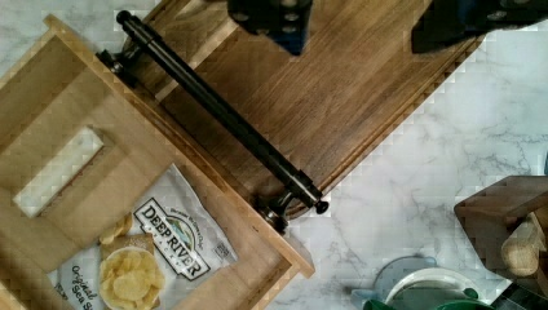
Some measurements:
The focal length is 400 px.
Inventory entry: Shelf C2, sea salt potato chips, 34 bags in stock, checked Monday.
- What's the range from the camera to the white crinkled chip bag @ 159,248? Answer in m.
- Close to 0.432 metres.
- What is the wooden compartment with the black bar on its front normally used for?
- Storing things
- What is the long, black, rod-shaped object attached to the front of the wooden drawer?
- It is a drawer handle.
- i need the depth for the point at 20,101
Answer in m.
- It's roughly 0.433 metres from the lens.
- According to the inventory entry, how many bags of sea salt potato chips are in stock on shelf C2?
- There are 34 bags in stock.
- Distance of the point at 53,212 from the lens? Answer in m.
- 0.472 metres from the camera.
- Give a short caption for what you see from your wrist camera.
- Open wooden drawer above marbled surface
